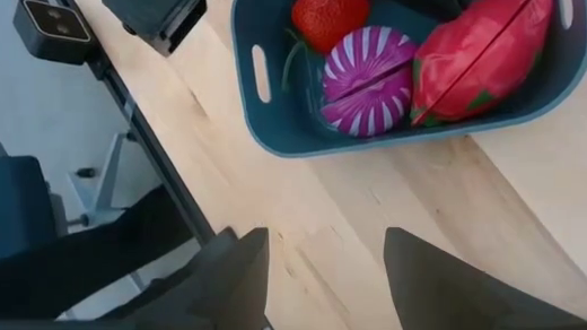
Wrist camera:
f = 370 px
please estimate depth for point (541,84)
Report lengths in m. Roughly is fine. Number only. 0.16
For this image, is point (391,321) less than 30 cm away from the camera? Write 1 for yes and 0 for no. 1
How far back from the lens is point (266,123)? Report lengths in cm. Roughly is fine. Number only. 21
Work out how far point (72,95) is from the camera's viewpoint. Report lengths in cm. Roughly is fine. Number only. 159
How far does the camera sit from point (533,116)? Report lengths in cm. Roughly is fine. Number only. 14
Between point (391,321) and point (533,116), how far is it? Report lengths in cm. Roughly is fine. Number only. 15
